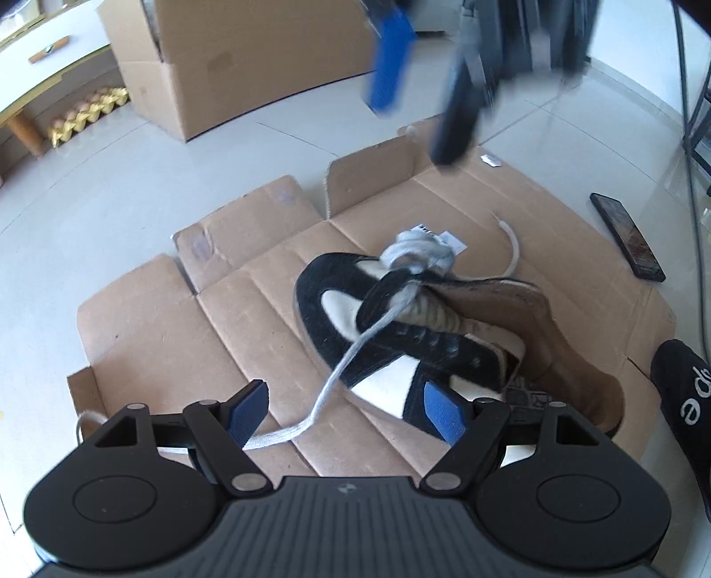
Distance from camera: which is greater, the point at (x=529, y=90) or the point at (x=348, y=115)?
I think the point at (x=529, y=90).
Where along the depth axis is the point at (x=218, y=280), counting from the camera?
That's 11.5 inches.
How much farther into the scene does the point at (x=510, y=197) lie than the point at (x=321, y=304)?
5.6 inches farther.
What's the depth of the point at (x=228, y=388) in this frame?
Estimated at 9.3 inches.
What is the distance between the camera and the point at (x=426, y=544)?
It's about 1.6 inches away.
